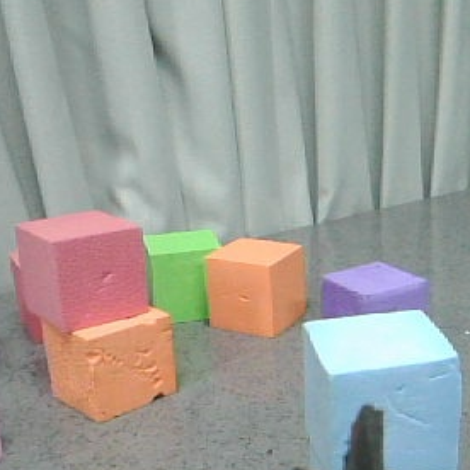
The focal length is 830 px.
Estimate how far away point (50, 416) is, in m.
0.56
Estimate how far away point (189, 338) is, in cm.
68.0
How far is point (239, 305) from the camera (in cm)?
68.1
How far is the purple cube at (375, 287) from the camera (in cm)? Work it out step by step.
Actual size ≈ 8.0 cm
Opposite edges: (322, 292), (427, 284)
Size in the image = √((427 - 322)² + (292 - 284)²) = 105 px
Depth = focal length · actual size / size in the image = 830 · 8.0 / 105 = 63.2 cm
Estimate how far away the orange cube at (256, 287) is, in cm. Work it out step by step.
Actual size ≈ 8.2 cm
Opposite edges: (208, 287), (305, 287)
Size in the image = 305 - 208 = 97 px
Depth = focal length · actual size / size in the image = 830 · 8.2 / 97 = 70.2 cm
